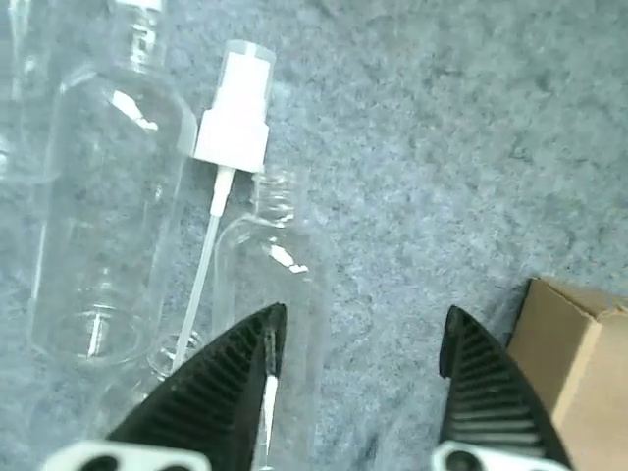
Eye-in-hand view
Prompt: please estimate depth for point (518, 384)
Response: about 4.0 in

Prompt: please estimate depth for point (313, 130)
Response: about 6.4 in

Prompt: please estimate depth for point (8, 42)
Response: about 6.1 in

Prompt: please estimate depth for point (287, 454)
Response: about 7.7 in

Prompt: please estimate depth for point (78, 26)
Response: about 6.0 in

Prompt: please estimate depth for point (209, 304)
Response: about 7.0 in

